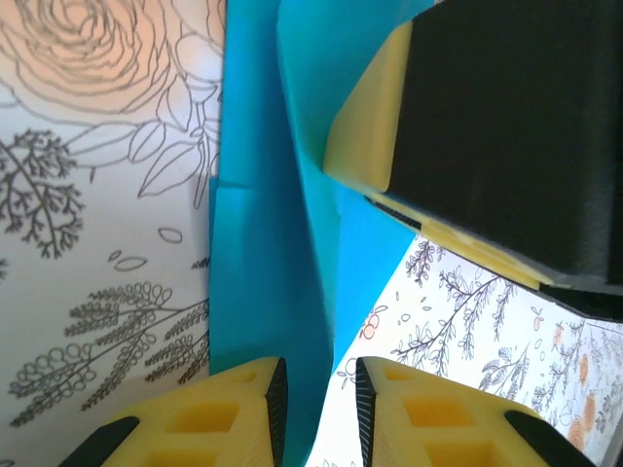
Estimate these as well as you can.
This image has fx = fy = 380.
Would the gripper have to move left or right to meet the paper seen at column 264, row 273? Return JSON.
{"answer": "left"}
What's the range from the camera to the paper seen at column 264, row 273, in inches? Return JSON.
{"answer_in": 3.8}
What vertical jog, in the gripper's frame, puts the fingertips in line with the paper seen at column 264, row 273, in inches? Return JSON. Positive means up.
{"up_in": 0.8}
